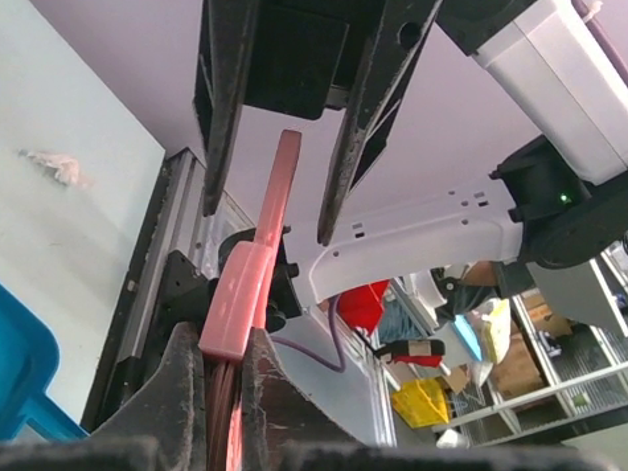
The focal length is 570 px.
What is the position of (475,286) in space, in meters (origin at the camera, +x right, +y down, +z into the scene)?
(0.416, 0.136, 1.558)

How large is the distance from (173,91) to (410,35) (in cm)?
58.9

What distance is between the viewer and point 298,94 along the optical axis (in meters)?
0.260

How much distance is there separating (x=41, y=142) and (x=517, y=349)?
4032 mm

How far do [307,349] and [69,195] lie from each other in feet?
1.398

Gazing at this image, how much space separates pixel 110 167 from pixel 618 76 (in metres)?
0.466

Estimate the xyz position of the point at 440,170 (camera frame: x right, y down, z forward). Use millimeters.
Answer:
(173, -91, 835)

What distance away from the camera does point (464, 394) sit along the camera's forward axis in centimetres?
398.0

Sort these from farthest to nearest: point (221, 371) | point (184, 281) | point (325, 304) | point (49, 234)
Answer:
point (325, 304) → point (184, 281) → point (49, 234) → point (221, 371)

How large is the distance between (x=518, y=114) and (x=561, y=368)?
141.59 inches

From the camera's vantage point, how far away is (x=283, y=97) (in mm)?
261

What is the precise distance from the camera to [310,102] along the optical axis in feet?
0.862

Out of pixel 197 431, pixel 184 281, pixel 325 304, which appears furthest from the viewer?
pixel 325 304

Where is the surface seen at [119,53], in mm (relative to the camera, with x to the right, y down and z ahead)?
(-249, -232, 709)

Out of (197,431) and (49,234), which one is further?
(49,234)

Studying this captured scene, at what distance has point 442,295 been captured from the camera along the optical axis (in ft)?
5.287

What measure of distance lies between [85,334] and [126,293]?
0.288ft

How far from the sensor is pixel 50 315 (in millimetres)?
429

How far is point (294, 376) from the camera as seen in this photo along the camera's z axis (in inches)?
29.90

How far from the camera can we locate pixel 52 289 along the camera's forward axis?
444 millimetres

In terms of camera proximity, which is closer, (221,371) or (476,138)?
(221,371)

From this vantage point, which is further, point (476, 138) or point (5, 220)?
point (476, 138)

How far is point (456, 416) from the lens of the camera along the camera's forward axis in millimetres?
3862
